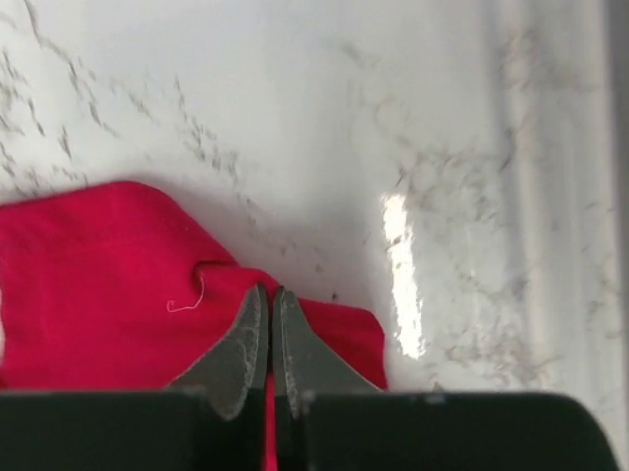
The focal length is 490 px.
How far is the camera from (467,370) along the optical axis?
18.6 cm

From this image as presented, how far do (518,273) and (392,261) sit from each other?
4.3cm

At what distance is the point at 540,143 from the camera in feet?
0.538

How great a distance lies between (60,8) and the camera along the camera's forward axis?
0.157 meters

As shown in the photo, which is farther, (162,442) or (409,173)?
(409,173)

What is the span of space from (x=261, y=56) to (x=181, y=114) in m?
0.033

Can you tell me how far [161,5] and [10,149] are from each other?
0.076 metres

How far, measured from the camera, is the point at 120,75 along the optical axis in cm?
16.2

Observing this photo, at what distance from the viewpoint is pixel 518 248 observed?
0.569 feet

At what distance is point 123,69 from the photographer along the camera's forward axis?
161mm

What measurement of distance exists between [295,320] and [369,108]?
0.265ft

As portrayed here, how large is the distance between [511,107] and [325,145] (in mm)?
61

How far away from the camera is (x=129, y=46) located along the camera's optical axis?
159mm

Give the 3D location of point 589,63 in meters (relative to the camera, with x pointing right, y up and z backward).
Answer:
(0.085, 0.054, -0.157)

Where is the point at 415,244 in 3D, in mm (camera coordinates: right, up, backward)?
(35, -3, -174)

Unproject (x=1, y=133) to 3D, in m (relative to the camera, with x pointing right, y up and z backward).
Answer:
(-0.113, 0.037, -0.168)

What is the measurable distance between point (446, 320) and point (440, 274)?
1.8 cm

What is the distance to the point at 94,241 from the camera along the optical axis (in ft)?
0.572

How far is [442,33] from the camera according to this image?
0.156 metres

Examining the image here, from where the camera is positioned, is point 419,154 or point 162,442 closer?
point 162,442
